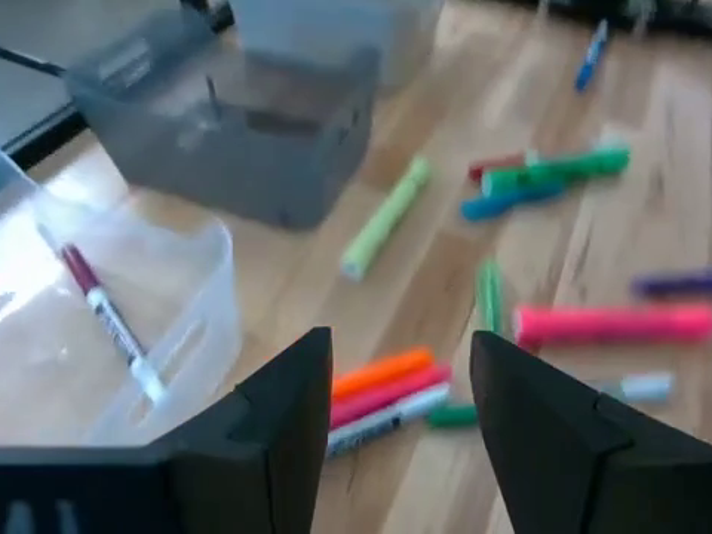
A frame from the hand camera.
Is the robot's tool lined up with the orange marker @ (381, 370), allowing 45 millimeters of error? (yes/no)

No.

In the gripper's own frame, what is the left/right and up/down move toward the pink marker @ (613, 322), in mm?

132 millimeters right, 67 millimeters down.

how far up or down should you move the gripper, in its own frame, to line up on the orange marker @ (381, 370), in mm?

85 millimeters down.

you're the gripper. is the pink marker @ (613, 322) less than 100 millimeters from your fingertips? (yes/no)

No.

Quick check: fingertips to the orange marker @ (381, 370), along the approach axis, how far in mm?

About 133 millimeters.

